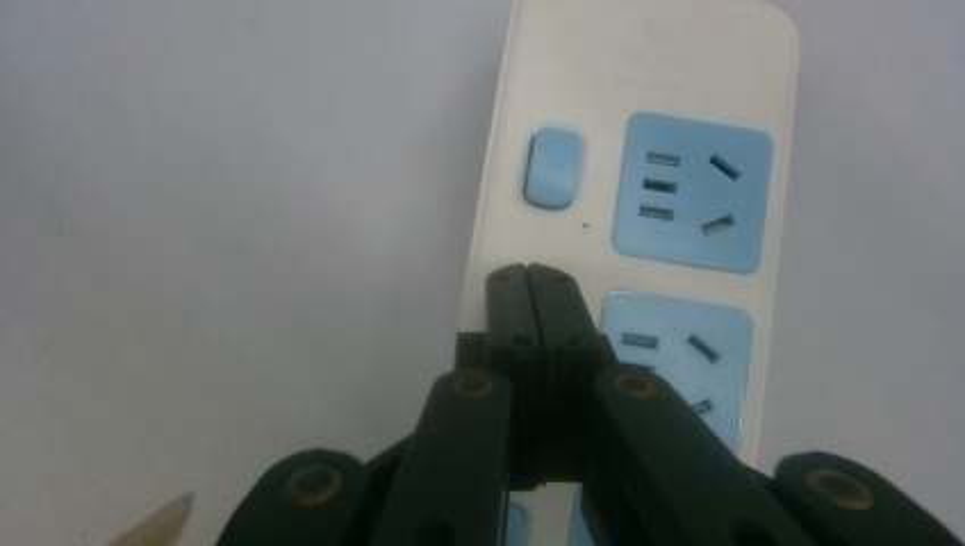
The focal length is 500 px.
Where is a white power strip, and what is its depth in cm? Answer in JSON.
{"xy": [633, 178], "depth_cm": 11.5}
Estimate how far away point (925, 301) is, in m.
0.143
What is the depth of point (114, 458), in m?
0.138
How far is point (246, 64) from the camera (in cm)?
14.8
